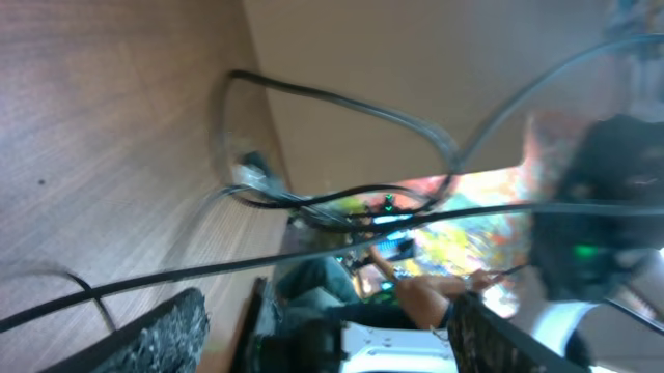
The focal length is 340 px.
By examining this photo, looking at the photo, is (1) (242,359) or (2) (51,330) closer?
(2) (51,330)

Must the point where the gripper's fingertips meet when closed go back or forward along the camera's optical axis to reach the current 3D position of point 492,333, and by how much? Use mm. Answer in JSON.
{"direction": "back", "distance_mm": 22}

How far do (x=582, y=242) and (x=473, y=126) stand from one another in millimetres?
617

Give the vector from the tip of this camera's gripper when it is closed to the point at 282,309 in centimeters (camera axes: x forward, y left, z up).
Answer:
(63.7, 10.8, -23.3)

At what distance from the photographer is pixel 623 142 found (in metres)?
0.23

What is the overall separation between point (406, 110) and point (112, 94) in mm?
671

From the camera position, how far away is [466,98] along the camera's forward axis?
833mm

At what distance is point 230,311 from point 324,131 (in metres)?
0.53

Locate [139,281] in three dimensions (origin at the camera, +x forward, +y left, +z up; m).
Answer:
(0.335, 0.194, -0.095)

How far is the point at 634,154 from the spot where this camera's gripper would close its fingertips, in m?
0.24

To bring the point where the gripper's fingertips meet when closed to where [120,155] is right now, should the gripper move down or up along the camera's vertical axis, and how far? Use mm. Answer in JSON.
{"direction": "up", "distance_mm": 65}

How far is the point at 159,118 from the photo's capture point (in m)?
0.40

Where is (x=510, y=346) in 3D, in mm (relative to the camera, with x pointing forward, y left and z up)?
(66, -35, -32)

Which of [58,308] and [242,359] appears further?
[242,359]

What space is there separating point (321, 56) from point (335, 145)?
0.23 meters

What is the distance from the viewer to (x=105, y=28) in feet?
1.08

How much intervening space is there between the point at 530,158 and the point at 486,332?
2.66 metres

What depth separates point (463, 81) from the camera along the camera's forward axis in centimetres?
81.2

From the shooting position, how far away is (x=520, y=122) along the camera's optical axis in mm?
854

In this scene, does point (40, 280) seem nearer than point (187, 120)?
Yes

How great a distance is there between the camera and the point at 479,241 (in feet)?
8.66

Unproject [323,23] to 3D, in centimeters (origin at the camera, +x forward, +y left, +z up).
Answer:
(76.5, 2.1, 37.5)

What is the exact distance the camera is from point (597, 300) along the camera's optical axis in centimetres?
31.8

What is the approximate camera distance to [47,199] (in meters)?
0.25

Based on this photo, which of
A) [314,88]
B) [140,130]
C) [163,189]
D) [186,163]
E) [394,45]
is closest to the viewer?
[140,130]

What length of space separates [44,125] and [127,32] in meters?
0.16

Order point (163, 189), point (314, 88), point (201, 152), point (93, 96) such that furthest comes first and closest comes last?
1. point (314, 88)
2. point (201, 152)
3. point (163, 189)
4. point (93, 96)
